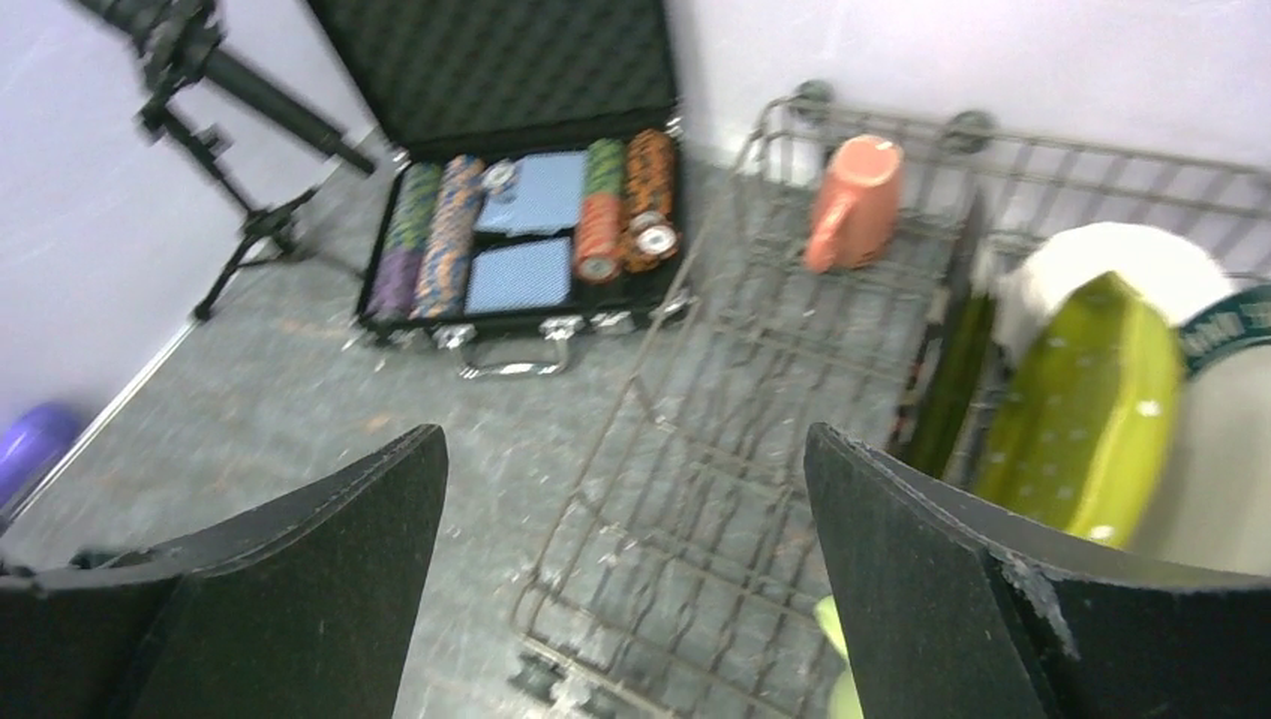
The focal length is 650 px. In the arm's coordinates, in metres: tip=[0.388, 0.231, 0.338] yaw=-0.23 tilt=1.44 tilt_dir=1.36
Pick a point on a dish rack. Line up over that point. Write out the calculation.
Dish rack: pixel (664, 622)
Where the gripper would land: (724, 640)
Error right in the picture ≈ -0.039 m
Error up in the picture ≈ 0.013 m
Picture right, in the arm's axes = (cos(yaw), sin(yaw)) = (cos(-0.23), sin(-0.23)) = (0.974, -0.228)
Picture up, in the arm's axes = (-sin(yaw), cos(yaw)) = (0.228, 0.974)
Move = error right · picture right + error up · picture up = -0.039 · (0.974, -0.228) + 0.013 · (0.228, 0.974) = (-0.035, 0.022) m
Target = tip + move = (0.388, 0.231) + (-0.035, 0.022) = (0.353, 0.253) m
Length of the move = √((-0.035)² + 0.022²) = 0.041 m
Already lined up (within 0.02 m)? 0.041 ≥ 0.02, so no
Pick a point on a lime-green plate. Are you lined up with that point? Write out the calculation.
Lime-green plate: pixel (1057, 420)
Where the gripper would land: (724, 640)
Error right in the picture ≈ 0.201 m
Error up in the picture ≈ 0.097 m
Picture right, in the arm's axes = (cos(yaw), sin(yaw)) = (cos(-0.23), sin(-0.23)) = (0.974, -0.228)
Picture up, in the arm's axes = (-sin(yaw), cos(yaw)) = (0.228, 0.974)
Move = error right · picture right + error up · picture up = 0.201 · (0.974, -0.228) + 0.097 · (0.228, 0.974) = (0.218, 0.049) m
Target = tip + move = (0.388, 0.231) + (0.218, 0.049) = (0.606, 0.280) m
Length of the move = √(0.218² + 0.049²) = 0.223 m
Lined up (within 0.02 m)? 0.223 ≥ 0.02, so no
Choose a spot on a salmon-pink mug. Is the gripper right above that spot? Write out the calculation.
Salmon-pink mug: pixel (858, 198)
Where the gripper would land: (724, 640)
Error right in the picture ≈ 0.123 m
Error up in the picture ≈ 0.277 m
Picture right, in the arm's axes = (cos(yaw), sin(yaw)) = (cos(-0.23), sin(-0.23)) = (0.974, -0.228)
Picture up, in the arm's axes = (-sin(yaw), cos(yaw)) = (0.228, 0.974)
Move = error right · picture right + error up · picture up = 0.123 · (0.974, -0.228) + 0.277 · (0.228, 0.974) = (0.183, 0.242) m
Target = tip + move = (0.388, 0.231) + (0.183, 0.242) = (0.571, 0.473) m
Length of the move = √(0.183² + 0.242²) = 0.303 m
Lined up (within 0.02 m)? 0.303 ≥ 0.02, so no
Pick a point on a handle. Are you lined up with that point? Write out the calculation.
Handle: pixel (823, 247)
Where the gripper would land: (724, 640)
Error right in the picture ≈ 0.098 m
Error up in the picture ≈ 0.258 m
Picture right, in the arm's axes = (cos(yaw), sin(yaw)) = (cos(-0.23), sin(-0.23)) = (0.974, -0.228)
Picture up, in the arm's axes = (-sin(yaw), cos(yaw)) = (0.228, 0.974)
Move = error right · picture right + error up · picture up = 0.098 · (0.974, -0.228) + 0.258 · (0.228, 0.974) = (0.154, 0.229) m
Target = tip + move = (0.388, 0.231) + (0.154, 0.229) = (0.542, 0.460) m
Length of the move = √(0.154² + 0.229²) = 0.276 m
Lined up (within 0.02 m)? 0.276 ≥ 0.02, so no
